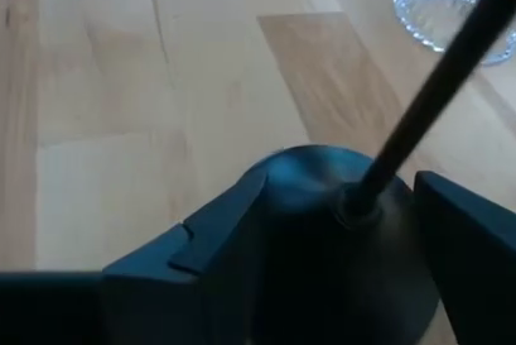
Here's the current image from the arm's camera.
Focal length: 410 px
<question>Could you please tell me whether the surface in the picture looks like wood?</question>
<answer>Yes, the surface looks like light-coloured wood.</answer>
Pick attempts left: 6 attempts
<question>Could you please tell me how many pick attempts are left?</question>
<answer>6 attempts</answer>
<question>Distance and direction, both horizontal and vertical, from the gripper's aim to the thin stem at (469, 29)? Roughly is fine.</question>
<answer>1 centimeter right / 5 centimeters up</answer>
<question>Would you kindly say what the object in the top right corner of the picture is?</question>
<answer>It is a clear, round glass item with a bumpy rim, like a small dish.</answer>
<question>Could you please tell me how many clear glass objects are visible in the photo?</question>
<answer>There is one clear glass object visible.</answer>
